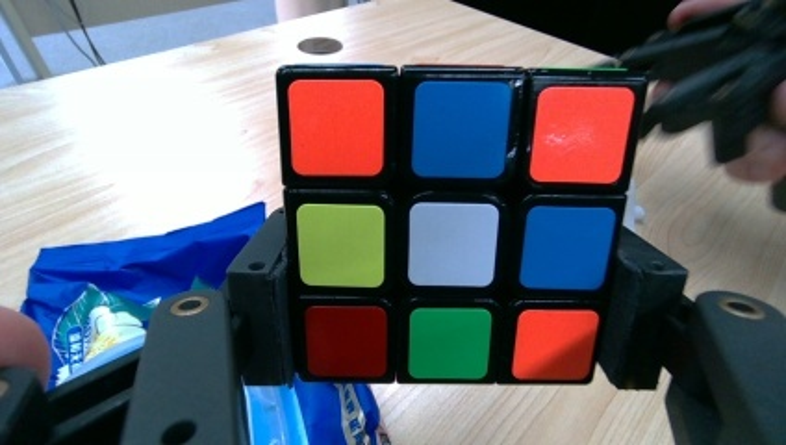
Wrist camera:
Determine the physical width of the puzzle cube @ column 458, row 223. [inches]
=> around 2.5 inches
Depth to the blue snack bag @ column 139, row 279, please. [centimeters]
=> around 18.7 centimeters
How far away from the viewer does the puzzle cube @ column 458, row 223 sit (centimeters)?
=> around 7.5 centimeters
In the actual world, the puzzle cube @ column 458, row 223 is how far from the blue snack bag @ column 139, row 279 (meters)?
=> around 0.174 meters
